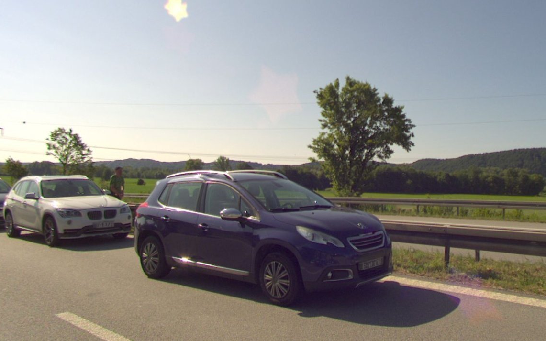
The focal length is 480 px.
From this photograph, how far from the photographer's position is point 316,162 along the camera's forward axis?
31021mm

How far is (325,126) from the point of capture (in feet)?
108

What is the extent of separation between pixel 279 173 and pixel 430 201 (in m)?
15.8

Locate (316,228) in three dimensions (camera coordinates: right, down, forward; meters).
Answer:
(0.49, 0.62, 5.24)

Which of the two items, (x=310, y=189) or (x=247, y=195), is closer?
(x=247, y=195)

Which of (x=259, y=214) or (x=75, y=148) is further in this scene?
(x=75, y=148)

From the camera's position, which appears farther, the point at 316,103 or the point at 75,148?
the point at 75,148

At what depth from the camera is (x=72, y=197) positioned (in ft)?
37.8

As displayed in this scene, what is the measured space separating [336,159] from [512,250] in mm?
23494

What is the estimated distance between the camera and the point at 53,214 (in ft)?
35.2

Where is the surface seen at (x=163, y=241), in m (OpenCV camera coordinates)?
(-1.53, 0.98, 6.91)

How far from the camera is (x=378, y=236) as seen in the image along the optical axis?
18.4 feet

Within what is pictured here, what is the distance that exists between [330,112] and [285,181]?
2389 centimetres

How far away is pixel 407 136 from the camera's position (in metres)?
30.7

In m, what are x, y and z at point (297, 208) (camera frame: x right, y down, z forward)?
(0.32, 0.45, 5.86)

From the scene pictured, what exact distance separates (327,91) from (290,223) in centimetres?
2521

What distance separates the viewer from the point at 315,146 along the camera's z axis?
96.7ft

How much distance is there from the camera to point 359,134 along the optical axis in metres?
30.4

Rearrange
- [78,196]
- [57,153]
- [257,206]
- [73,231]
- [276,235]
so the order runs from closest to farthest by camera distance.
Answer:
[276,235]
[257,206]
[73,231]
[78,196]
[57,153]

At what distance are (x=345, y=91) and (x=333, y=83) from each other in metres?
2.20

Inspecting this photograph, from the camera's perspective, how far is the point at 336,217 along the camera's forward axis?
5.52 metres

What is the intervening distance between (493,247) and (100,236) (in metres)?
8.19

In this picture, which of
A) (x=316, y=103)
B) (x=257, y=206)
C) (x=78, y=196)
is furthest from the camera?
(x=316, y=103)
